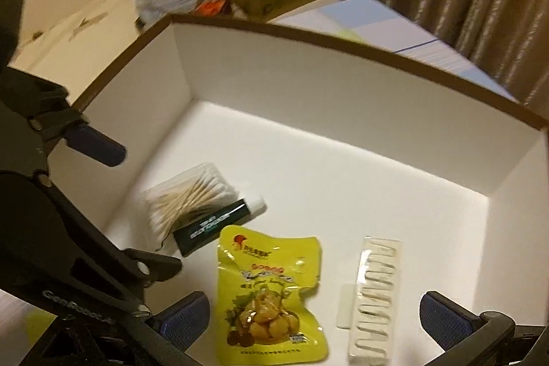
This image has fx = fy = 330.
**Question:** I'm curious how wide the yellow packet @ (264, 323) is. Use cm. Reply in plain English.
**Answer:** Best guess: 7.0 cm.

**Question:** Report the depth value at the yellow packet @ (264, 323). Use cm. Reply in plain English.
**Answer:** Roughly 22.3 cm from the viewpoint.

